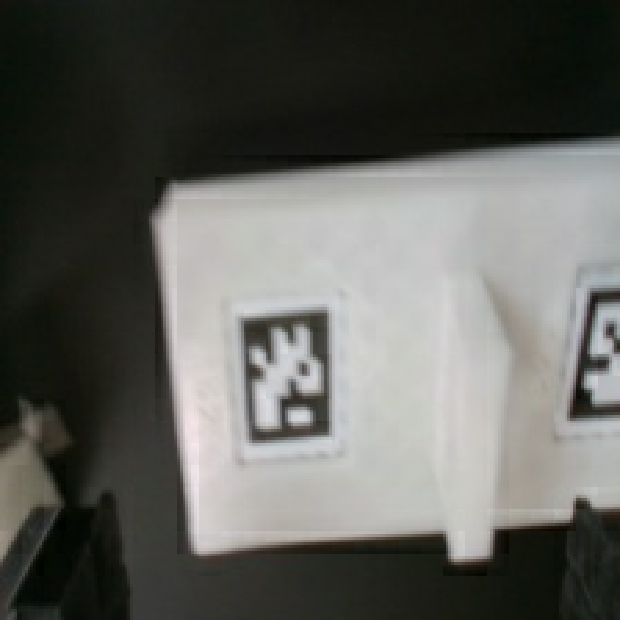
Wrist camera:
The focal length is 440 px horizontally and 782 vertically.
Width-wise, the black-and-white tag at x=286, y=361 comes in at 2.3 centimetres.
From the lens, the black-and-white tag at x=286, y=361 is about 9.7 centimetres away.
